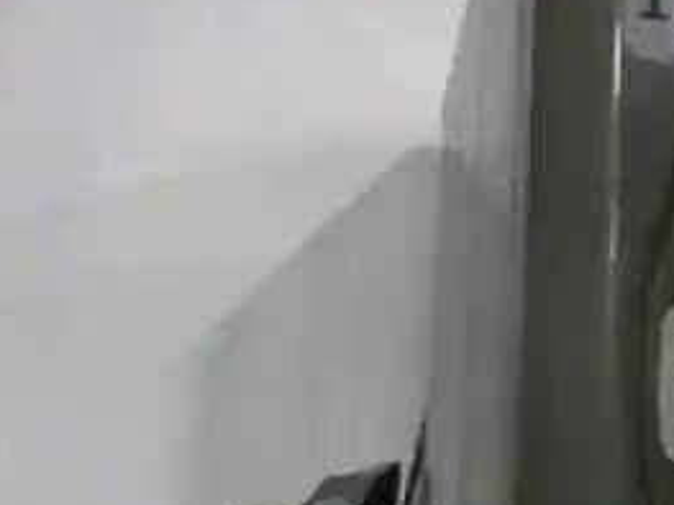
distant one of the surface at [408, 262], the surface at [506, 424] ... the surface at [408, 262]
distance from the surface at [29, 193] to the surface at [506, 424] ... 941 mm
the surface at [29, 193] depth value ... 1255 mm
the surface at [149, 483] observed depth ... 1169 mm
